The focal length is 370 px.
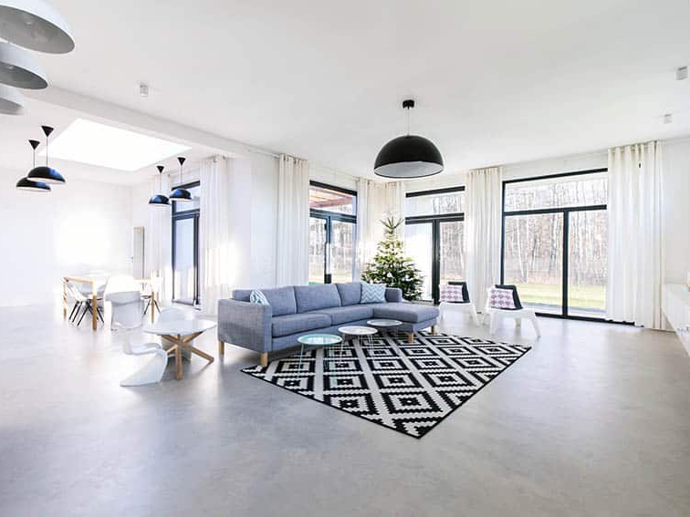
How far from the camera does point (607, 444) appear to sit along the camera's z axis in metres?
2.37

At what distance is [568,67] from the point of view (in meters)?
3.77

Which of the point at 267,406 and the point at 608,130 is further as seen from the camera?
the point at 608,130

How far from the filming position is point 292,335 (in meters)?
4.26

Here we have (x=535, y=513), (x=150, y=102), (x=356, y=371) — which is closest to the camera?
(x=535, y=513)

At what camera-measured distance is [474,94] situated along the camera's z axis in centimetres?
441

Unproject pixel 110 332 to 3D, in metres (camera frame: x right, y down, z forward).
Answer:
(-3.48, 1.10, 5.56)

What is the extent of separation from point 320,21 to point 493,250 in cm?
590

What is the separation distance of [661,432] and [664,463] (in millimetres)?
480

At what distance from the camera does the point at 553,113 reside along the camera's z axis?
496cm

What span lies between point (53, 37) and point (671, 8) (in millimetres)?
4234

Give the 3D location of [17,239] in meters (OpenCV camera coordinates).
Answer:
(-7.35, -0.43, 8.40)

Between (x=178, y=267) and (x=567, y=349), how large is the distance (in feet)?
26.4

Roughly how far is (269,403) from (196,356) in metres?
1.75

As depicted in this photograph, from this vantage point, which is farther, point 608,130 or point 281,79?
point 608,130

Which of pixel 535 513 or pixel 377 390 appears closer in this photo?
pixel 535 513

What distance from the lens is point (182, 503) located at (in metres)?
1.77

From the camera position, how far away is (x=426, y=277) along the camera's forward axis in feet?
29.6

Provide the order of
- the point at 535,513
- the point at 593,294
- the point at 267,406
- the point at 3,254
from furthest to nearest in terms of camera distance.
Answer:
the point at 3,254
the point at 593,294
the point at 267,406
the point at 535,513

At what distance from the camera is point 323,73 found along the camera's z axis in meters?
3.97

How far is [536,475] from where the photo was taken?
2.02 m

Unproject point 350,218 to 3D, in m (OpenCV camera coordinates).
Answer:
(0.12, -0.96, 8.95)

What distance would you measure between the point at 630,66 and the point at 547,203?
3868mm
